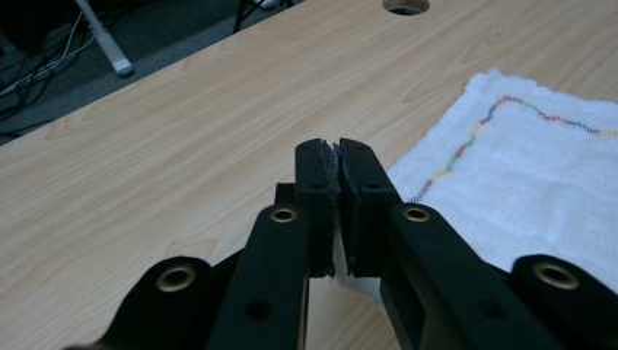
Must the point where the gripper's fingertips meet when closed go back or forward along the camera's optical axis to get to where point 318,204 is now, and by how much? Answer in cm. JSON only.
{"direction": "back", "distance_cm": 3.1}

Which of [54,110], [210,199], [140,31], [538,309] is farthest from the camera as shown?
[140,31]

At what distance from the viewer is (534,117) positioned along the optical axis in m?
0.233

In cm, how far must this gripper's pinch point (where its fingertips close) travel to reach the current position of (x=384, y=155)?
11.7

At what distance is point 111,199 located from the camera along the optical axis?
0.688 ft

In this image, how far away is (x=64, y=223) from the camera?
0.657 ft

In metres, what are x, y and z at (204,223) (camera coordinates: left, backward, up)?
(0.065, -0.195, -0.030)

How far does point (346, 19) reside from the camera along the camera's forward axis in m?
0.326

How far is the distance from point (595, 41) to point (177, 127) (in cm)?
37.2

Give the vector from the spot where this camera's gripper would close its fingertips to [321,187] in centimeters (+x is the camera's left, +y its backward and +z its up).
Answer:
(0.7, 3.0, -0.1)

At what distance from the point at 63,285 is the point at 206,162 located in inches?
4.24

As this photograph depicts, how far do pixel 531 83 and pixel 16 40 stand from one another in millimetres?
2034

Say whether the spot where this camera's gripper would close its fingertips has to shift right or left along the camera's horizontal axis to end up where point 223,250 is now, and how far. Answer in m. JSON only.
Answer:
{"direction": "left", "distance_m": 0.060}

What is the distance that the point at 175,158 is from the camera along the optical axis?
22.8cm

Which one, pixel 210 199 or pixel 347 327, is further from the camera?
pixel 210 199

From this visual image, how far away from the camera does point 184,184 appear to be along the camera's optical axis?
0.701ft

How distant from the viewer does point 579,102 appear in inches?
9.40

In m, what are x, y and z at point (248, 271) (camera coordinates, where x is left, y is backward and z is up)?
(0.011, -0.057, -0.017)

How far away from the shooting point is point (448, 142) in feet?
0.731

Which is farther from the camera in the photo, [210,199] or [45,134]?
[45,134]

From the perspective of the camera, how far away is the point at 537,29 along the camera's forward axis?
0.980ft

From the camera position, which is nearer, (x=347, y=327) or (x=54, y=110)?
(x=347, y=327)

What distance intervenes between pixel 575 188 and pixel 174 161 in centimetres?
26.2

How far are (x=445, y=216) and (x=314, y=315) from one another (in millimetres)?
96

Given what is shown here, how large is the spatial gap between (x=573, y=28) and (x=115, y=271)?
426mm

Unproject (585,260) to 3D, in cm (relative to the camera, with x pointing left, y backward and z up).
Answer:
(-14.8, -16.8, -4.5)

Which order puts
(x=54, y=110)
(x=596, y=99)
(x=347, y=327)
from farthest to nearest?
(x=54, y=110), (x=596, y=99), (x=347, y=327)
